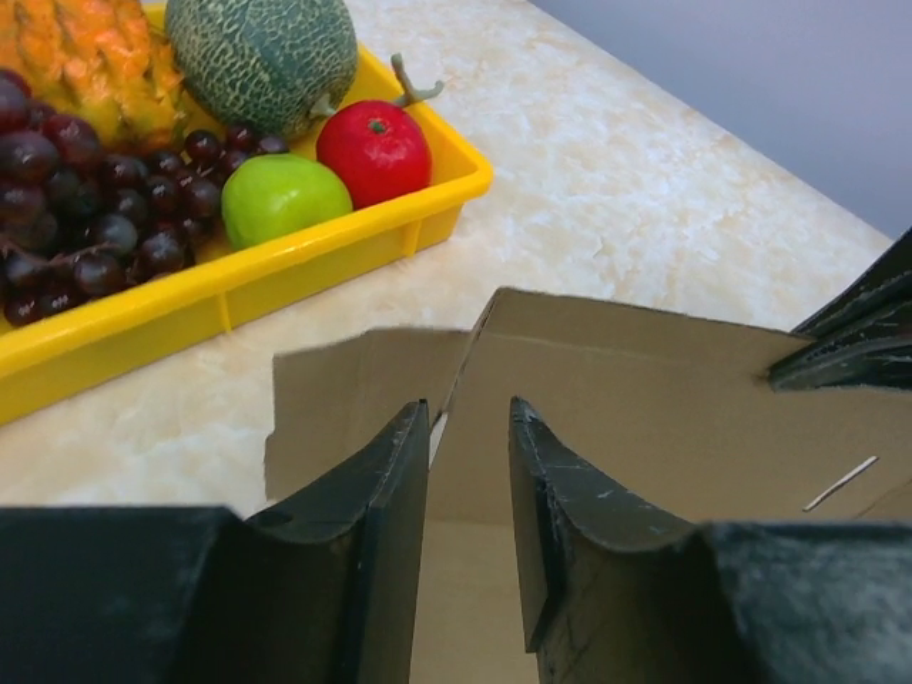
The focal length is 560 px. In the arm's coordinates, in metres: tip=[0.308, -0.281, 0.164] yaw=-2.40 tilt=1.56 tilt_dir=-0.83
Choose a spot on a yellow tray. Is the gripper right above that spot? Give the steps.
Yellow tray: pixel (71, 352)
Going straight down, the gripper lands at: (402, 577)
Gap right in the picture ≈ -0.159 m
Gap up in the picture ≈ 0.069 m
Picture right, in the arm's axes = (cos(yaw), sin(yaw)) = (cos(-2.40), sin(-2.40)) = (-0.737, -0.675)
Picture up, in the arm's axes = (-sin(yaw), cos(yaw)) = (0.675, -0.737)
Move = gap right · picture right + gap up · picture up = -0.159 · (-0.737, -0.675) + 0.069 · (0.675, -0.737) = (0.164, 0.056) m
Goal = tip + move = (0.308, -0.281) + (0.164, 0.056) = (0.472, -0.225) m
Length of the move = √(0.164² + 0.056²) = 0.173 m
Lined up (within 0.02 m)? 0.173 ≥ 0.02, so no
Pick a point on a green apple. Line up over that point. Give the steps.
Green apple: pixel (277, 195)
Going straight down, the gripper lands at: (402, 577)
Gap right in the picture ≈ -0.089 m
Gap up in the picture ≈ 0.167 m
Picture right, in the arm's axes = (cos(yaw), sin(yaw)) = (cos(-2.40), sin(-2.40)) = (-0.737, -0.675)
Picture up, in the arm's axes = (-sin(yaw), cos(yaw)) = (0.675, -0.737)
Move = gap right · picture right + gap up · picture up = -0.089 · (-0.737, -0.675) + 0.167 · (0.675, -0.737) = (0.178, -0.063) m
Goal = tip + move = (0.308, -0.281) + (0.178, -0.063) = (0.486, -0.344) m
Length of the move = √(0.178² + (-0.063)²) = 0.189 m
Lined up before moving (within 0.02 m)? 0.189 ≥ 0.02, so no
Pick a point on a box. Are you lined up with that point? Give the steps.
Box: pixel (657, 395)
Going straight down, the gripper lands at: (402, 577)
Gap right in the picture ≈ 0.072 m
Gap up in the picture ≈ 0.030 m
Picture right, in the arm's axes = (cos(yaw), sin(yaw)) = (cos(-2.40), sin(-2.40)) = (-0.737, -0.675)
Picture up, in the arm's axes = (-sin(yaw), cos(yaw)) = (0.675, -0.737)
Move = gap right · picture right + gap up · picture up = 0.072 · (-0.737, -0.675) + 0.030 · (0.675, -0.737) = (-0.033, -0.071) m
Goal = tip + move = (0.308, -0.281) + (-0.033, -0.071) = (0.275, -0.352) m
Length of the move = √((-0.033)² + (-0.071)²) = 0.078 m
Lined up (within 0.02 m)? 0.078 ≥ 0.02, so no
